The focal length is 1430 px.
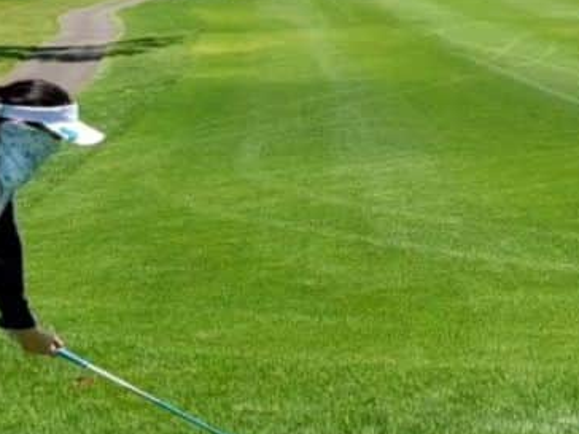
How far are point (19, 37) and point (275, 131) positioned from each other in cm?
2361

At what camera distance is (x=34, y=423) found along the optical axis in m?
7.92

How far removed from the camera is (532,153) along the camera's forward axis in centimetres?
1664

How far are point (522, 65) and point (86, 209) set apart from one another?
44.8 ft

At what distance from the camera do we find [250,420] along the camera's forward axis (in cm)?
782

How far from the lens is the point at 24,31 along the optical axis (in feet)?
145

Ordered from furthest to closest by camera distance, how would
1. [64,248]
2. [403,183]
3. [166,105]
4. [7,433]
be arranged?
[166,105], [403,183], [64,248], [7,433]

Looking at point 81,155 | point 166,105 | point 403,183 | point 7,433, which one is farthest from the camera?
point 166,105

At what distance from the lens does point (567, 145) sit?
17048 millimetres

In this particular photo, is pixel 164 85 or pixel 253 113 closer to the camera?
pixel 253 113

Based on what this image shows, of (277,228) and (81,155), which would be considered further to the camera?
(81,155)

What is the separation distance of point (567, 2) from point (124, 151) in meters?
25.7

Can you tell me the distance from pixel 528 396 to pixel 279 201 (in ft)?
22.4

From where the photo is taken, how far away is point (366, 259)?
1161 cm

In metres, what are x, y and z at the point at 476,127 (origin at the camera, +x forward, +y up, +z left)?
(19.02, 1.17, -2.46)

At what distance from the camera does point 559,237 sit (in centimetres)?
1204

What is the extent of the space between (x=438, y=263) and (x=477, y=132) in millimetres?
7541

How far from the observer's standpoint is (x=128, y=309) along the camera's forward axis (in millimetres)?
10327

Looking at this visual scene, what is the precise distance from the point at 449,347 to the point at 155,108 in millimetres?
15052

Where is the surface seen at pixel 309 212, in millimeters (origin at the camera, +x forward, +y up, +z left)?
(13778, 46, -190)

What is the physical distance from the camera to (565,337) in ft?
29.7

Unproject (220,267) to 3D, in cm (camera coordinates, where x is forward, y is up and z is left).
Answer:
(1156, -41, 56)

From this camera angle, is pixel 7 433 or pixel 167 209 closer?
pixel 7 433
